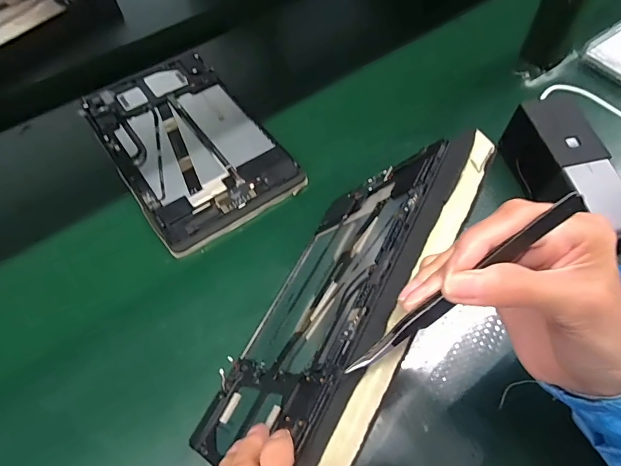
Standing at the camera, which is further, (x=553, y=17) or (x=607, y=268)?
(x=553, y=17)

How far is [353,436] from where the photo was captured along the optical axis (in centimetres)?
17.3

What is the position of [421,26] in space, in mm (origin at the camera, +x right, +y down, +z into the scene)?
(193, -355, 688)

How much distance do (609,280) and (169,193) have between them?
37.1cm

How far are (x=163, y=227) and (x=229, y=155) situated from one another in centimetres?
10.1

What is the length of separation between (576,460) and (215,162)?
411 millimetres

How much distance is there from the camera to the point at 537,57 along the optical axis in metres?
0.476

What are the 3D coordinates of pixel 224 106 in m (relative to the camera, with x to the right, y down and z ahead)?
(-0.098, -0.145, 0.471)

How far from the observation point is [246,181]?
16.21 inches

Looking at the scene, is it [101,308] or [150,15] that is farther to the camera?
[150,15]

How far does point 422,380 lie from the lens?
30.5 centimetres

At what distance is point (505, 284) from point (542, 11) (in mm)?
443

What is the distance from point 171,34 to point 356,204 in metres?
0.747

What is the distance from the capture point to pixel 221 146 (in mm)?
431

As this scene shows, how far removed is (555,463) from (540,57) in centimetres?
44.1

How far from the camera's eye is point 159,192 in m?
0.411

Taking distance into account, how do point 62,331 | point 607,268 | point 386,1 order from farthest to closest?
point 386,1 → point 62,331 → point 607,268

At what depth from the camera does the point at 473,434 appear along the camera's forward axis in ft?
0.942

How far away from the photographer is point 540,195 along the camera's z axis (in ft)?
1.224

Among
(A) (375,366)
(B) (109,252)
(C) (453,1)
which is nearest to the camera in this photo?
(A) (375,366)

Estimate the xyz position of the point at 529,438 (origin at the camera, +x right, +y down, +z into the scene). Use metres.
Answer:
(0.166, 0.155, 0.285)

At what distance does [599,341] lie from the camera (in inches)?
5.88

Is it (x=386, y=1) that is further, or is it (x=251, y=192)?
(x=386, y=1)
